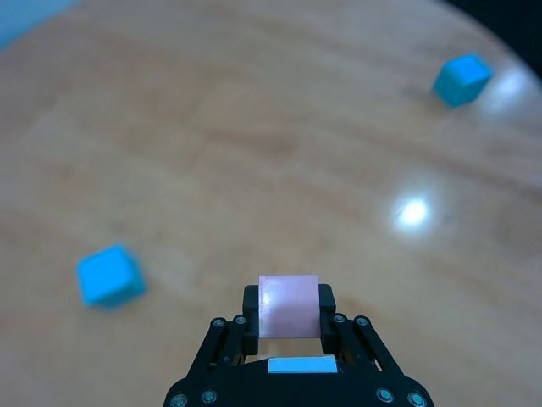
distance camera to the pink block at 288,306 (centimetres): 16.1
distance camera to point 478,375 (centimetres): 20.8
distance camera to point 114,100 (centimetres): 32.9
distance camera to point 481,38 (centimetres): 35.2
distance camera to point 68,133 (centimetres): 31.1
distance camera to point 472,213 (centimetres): 25.9
